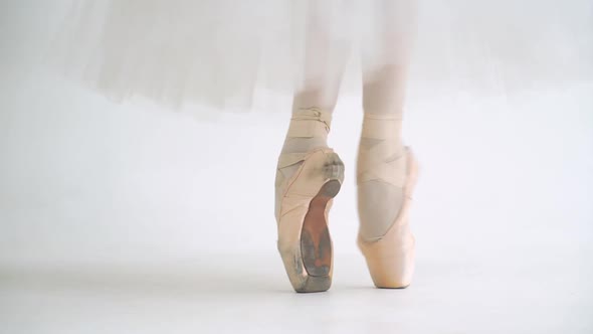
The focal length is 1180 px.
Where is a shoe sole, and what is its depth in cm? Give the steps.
Position in the image: (318, 240)
Edges: (313, 291), (326, 182)
Size in pixels = √((326 − 313)² + (291 − 182)²) = 110 px
True size ≈ 17.4 cm
Depth = focal length × true size ÷ size in pixels = 1180 × 17.4 ÷ 110 = 186.7 cm
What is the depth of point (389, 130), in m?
1.934
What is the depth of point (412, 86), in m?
1.895
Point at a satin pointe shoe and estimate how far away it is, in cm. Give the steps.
Position in the image: (308, 210)
Edges: (306, 291), (312, 114)
Size in pixels = √((312 − 306)² + (291 − 114)²) = 177 px
True size ≈ 27.8 cm
Depth = focal length × true size ÷ size in pixels = 1180 × 27.8 ÷ 177 = 185.3 cm
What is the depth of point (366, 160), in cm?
194.3
